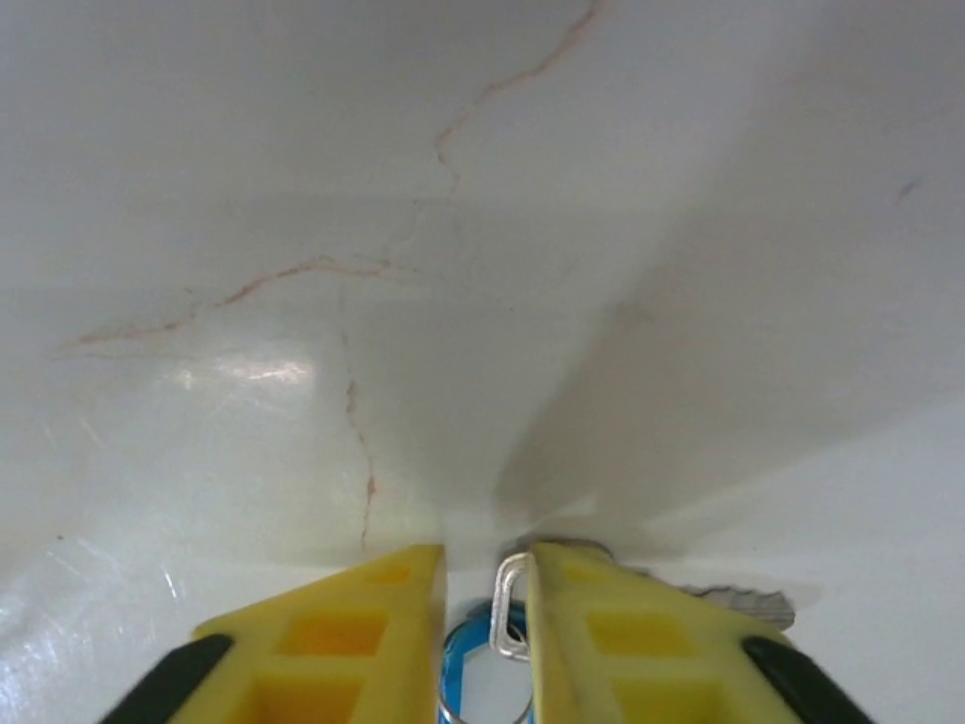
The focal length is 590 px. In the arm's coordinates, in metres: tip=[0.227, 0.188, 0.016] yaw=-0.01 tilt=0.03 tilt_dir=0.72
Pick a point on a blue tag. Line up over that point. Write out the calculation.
Blue tag: at (471, 671)
Going straight down, the gripper lands at: (487, 559)
Error right in the image ≈ -0.003 m
Error up in the image ≈ -0.028 m
Image right, in the arm's axes = (cos(yaw), sin(yaw)) = (cos(-0.01), sin(-0.01)) = (1.000, -0.010)
Image up, in the arm's axes = (-sin(yaw), cos(yaw)) = (0.010, 1.000)
Move = error right * image right + error up * image up = -0.003 * (1.000, -0.010) + (-0.028) * (0.010, 1.000) = (-0.003, -0.028) m
Target = tip + move = (0.227, 0.188) + (-0.003, -0.028) = (0.224, 0.160) m
Distance to move = sqrt((-0.003)^2 + (-0.028)^2) = 0.028 m
Lined up to begin with (within 0.02 m)? 0.028 >= 0.02, so no
